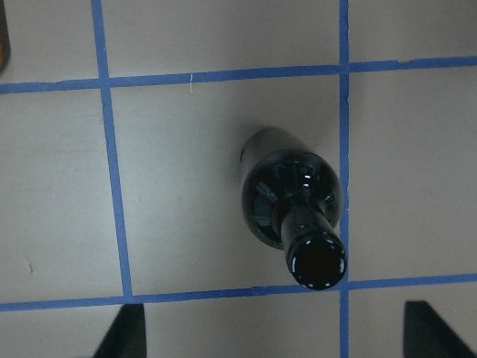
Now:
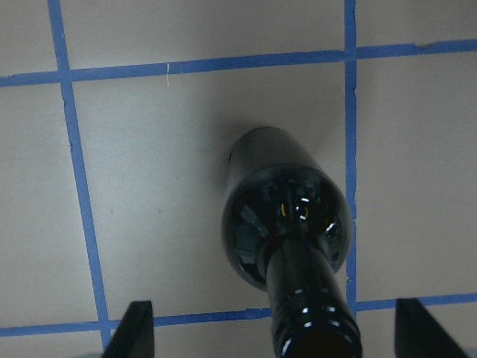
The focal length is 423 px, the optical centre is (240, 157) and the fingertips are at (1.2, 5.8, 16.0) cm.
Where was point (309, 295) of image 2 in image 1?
[310, 227]
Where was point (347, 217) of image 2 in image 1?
[340, 195]
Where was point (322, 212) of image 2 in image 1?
[321, 186]
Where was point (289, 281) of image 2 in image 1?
[297, 222]
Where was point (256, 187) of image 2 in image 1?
[269, 167]
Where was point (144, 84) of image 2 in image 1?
[170, 91]
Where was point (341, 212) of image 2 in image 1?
[336, 190]
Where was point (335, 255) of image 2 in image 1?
[330, 220]
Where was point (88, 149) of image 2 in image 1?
[121, 145]
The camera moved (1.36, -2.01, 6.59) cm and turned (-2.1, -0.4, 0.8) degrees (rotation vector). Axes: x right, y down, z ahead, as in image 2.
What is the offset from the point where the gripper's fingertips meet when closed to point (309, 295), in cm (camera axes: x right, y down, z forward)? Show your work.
In image 1: (310, 227)
Lens distortion: small
Corrected for the turn = (310, 227) rotated by (2.1, 0.4, -0.8) degrees = (314, 210)
Shift in y = 210 - 295 = -85 px
Pixels from centre = 210 - 157 = 53 px
Depth = (focal length × move down - pixels from centre × move ahead) / shift = (423 × (-2.01) - 53 × 6.59) / (-85) = (-850.23 - 349.27) / (-85) = -1199.5 / (-85) = 14.1 cm
Right of the camera = (x - centre x) × depth / focal length = (309 - 240) × 14.1 / 423 = 2.3 cm
Down from the camera = (y - centre y) × depth / focal length = (295 - 157) × 14.1 / 423 = 4.6 cm
From the fingertips = (right, down, depth) - fingertips = (2.3, 4.6, 14.1) - (1.2, 5.8, 16.0) = (1.1, -1.2, -1.9) cm
Between the fingers? maybe
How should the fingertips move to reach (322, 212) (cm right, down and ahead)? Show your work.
In image 1: (321, 186)
Lens distortion: small
Corrected for the turn = (321, 186) rotated by (2.1, 0.4, -0.8) degrees = (324, 169)
Shift in y = 169 - 212 = -43 px
Pixels from centre = 169 - 157 = 12 px
Depth = (focal length × move down - pixels from centre × move ahead) / shift = (423 × (-2.01) - 12 × 6.59) / (-43) = (-850.23 - 79.08) / (-43) = -929.31 / (-43) = 21.6 cm
Right of the camera = (x - centre x) × depth / focal length = (322 - 240) × 21.6 / 423 = 4.2 cm
Down from the camera = (y - centre y) × depth / focal length = (212 - 157) × 21.6 / 423 = 2.8 cm
From the fingertips = (right, down, depth) - fingertips = (4.2, 2.8, 21.6) - (1.2, 5.8, 16.0) = (3.0, -3.0, 5.6) cm
Between the fingers? no
